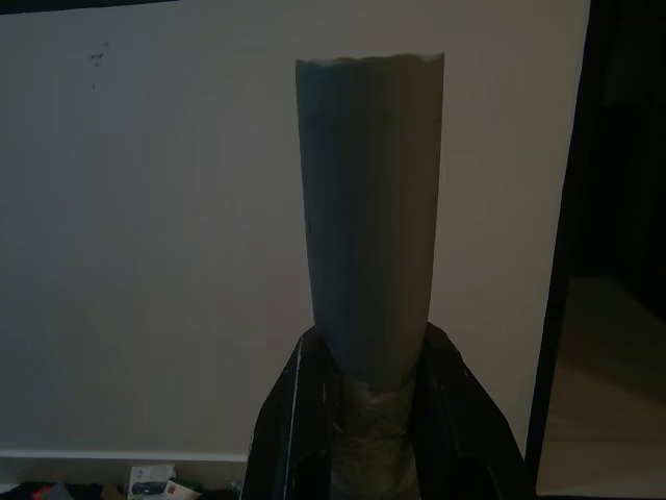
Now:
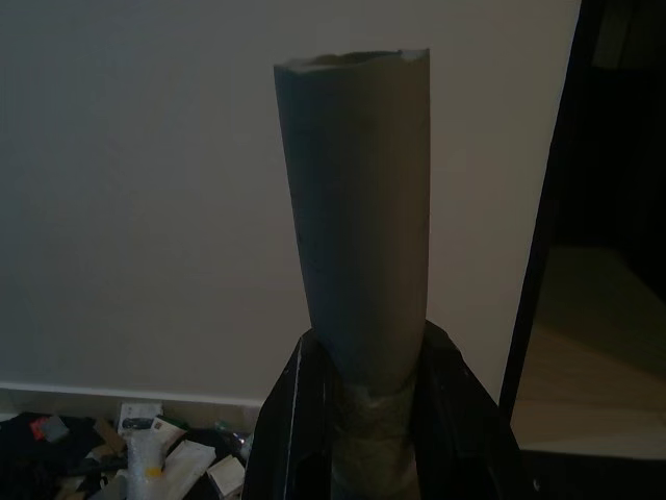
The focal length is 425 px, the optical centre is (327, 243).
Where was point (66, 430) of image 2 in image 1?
[70, 499]
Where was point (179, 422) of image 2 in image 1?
[193, 484]
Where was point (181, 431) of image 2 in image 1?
[196, 494]
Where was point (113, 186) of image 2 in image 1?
[126, 243]
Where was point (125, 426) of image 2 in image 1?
[135, 492]
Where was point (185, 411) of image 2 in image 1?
[200, 472]
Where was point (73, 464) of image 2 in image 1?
out of view
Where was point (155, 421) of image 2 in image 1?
[168, 484]
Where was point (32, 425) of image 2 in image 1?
[34, 495]
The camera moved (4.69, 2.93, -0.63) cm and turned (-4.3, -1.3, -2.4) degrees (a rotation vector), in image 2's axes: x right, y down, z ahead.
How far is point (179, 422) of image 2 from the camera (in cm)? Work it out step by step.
In image 1: (193, 484)
Lens distortion: small
With the camera's turn undone = (193, 484) rotated by (4.3, 1.3, 2.4) degrees = (199, 437)
Parallax in x = 199 - 179 = 20 px
Pixels from centre = 199 - 327 = -128 px
Depth = (focal length × move right - pixels from centre × move ahead) / parallax = (425 × 4.69 - (-128) × (-0.63)) / 20 = (1993.25 - 80.64) / 20 = 1912.61 / 20 = 95.6 cm
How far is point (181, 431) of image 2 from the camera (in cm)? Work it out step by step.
In image 1: (196, 494)
Lens distortion: small
With the camera's turn undone = (196, 494) rotated by (4.3, 1.3, 2.4) degrees = (202, 446)
Parallax in x = 202 - 181 = 21 px
Pixels from centre = 202 - 327 = -125 px
Depth = (focal length × move right - pixels from centre × move ahead) / parallax = (425 × 4.69 - (-125) × (-0.63)) / 21 = (1993.25 - 78.75) / 21 = 1914.5 / 21 = 91.2 cm
